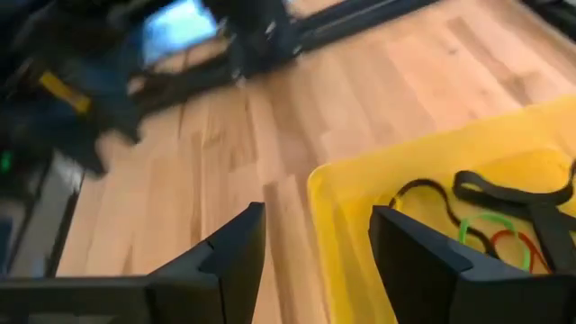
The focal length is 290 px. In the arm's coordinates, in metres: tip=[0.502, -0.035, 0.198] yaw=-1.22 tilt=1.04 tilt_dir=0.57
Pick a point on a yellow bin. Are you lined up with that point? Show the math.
Yellow bin: pixel (517, 147)
Spot straight below the gripper: (379, 307)
Error right in the image ≈ 0.158 m
Error up in the image ≈ 0.136 m
Image right, in the arm's axes = (cos(yaw), sin(yaw)) = (cos(-1.22), sin(-1.22)) = (0.344, -0.939)
Image up, in the arm's axes = (-sin(yaw), cos(yaw)) = (0.939, 0.344)
Move = error right × image right + error up × image up = 0.158 × (0.344, -0.939) + 0.136 × (0.939, 0.344) = (0.182, -0.102) m
New position = tip + move = (0.502, -0.035) + (0.182, -0.102) = (0.684, -0.137) m
Distance to move = √(0.182² + (-0.102)²) = 0.209 m
Lined up (within 0.02 m)? 0.209 ≥ 0.02, so no
